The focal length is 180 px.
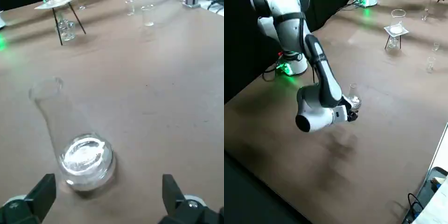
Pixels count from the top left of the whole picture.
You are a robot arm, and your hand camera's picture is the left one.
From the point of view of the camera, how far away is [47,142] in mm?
336

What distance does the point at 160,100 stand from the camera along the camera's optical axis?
35.1 centimetres

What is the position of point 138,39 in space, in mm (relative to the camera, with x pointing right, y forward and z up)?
(85, 589, 240)

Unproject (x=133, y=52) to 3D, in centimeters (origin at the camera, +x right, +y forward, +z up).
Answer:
(6.3, 52.3, 17.2)

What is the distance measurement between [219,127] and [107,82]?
26.0 centimetres

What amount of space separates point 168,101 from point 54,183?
0.879ft

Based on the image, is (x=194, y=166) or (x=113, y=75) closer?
(x=194, y=166)

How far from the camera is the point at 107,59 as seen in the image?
525 mm

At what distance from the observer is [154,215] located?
0.21m

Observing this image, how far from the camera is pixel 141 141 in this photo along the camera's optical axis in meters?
0.29

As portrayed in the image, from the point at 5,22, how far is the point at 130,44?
107.0 centimetres

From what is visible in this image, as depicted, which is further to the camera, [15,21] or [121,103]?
[15,21]

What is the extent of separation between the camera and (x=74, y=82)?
469 mm

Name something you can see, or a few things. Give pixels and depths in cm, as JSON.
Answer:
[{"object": "conical flask", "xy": [75, 140], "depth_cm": 28.4}]

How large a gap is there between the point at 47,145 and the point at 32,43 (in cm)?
61.5

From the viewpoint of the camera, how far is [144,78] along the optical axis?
419mm

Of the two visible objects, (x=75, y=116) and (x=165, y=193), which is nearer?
(x=165, y=193)

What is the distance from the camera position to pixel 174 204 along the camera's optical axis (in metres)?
0.10
